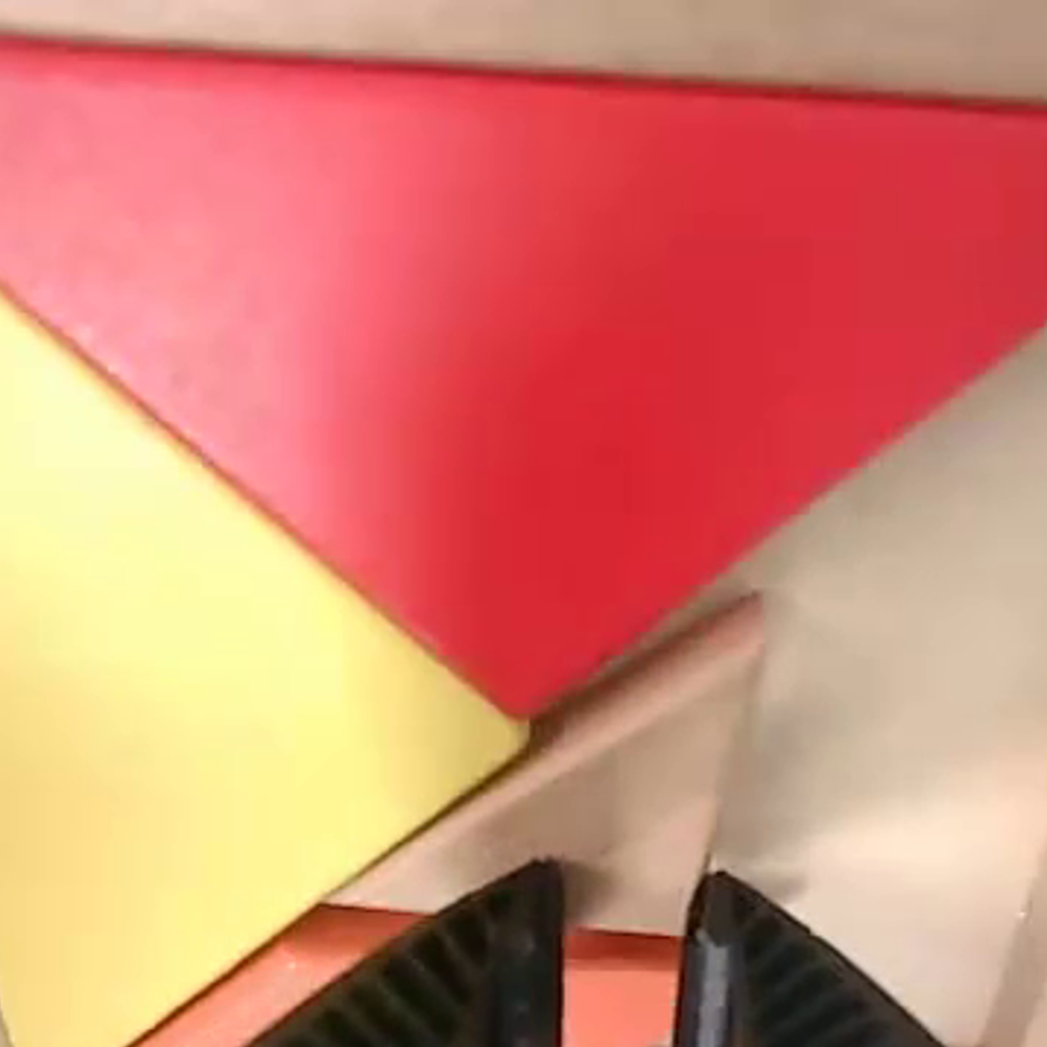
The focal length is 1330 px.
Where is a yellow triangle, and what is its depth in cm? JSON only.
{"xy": [176, 732], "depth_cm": 11.3}
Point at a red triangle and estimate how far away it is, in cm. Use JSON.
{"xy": [527, 343], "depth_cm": 9.3}
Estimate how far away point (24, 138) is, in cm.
8.4
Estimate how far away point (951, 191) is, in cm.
8.8
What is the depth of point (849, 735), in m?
0.13
